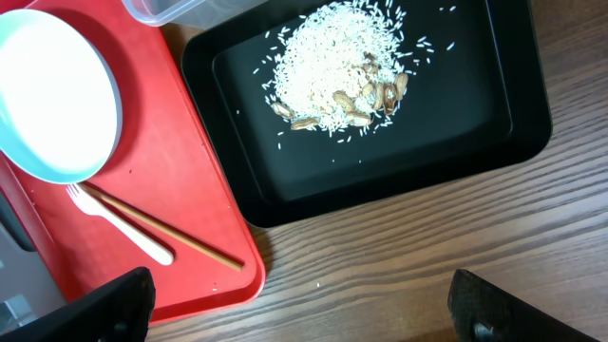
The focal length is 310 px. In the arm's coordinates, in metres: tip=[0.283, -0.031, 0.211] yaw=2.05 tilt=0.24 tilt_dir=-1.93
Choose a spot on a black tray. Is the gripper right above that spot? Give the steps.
Black tray: pixel (514, 113)
Going straight down, the gripper lands at: (339, 152)
Error right in the picture ≈ 0.150 m
Error up in the picture ≈ 0.041 m
Picture right, in the arm's axes = (cos(yaw), sin(yaw)) = (cos(2.05), sin(2.05)) = (-0.461, 0.887)
Picture up, in the arm's axes = (-sin(yaw), cos(yaw)) = (-0.887, -0.461)
Move = error right × picture right + error up × picture up = 0.150 × (-0.461, 0.887) + 0.041 × (-0.887, -0.461) = (-0.106, 0.114) m
Target = tip + move = (0.283, -0.031) + (-0.106, 0.114) = (0.177, 0.083) m
Distance to move = √((-0.106)² + 0.114²) = 0.156 m
Lined up (within 0.02 m)? 0.156 ≥ 0.02, so no
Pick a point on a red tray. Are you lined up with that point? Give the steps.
Red tray: pixel (190, 190)
Going straight down, the gripper lands at: (339, 152)
Error right in the picture ≈ -0.166 m
Error up in the picture ≈ -0.051 m
Picture right, in the arm's axes = (cos(yaw), sin(yaw)) = (cos(2.05), sin(2.05)) = (-0.461, 0.887)
Picture up, in the arm's axes = (-sin(yaw), cos(yaw)) = (-0.887, -0.461)
Move = error right × picture right + error up × picture up = -0.166 × (-0.461, 0.887) + (-0.051) × (-0.887, -0.461) = (0.122, -0.124) m
Target = tip + move = (0.283, -0.031) + (0.122, -0.124) = (0.405, -0.155) m
Distance to move = √(0.122² + (-0.124)²) = 0.174 m
Lined up (within 0.02 m)? 0.174 ≥ 0.02, so no
